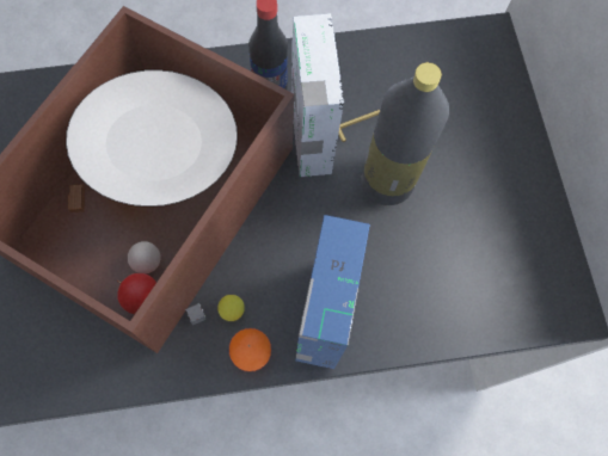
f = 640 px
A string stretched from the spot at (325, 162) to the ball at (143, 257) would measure 31.9 cm.
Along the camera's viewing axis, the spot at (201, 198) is 103.6 cm out.
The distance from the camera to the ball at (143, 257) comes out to 94.9 cm.
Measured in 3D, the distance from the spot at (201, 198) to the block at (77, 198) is 19.8 cm.
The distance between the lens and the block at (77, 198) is 101.2 cm.
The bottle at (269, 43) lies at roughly 94.9 cm from the camera.
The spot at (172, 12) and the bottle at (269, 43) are 121.7 cm apart.
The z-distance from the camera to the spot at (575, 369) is 168.6 cm.
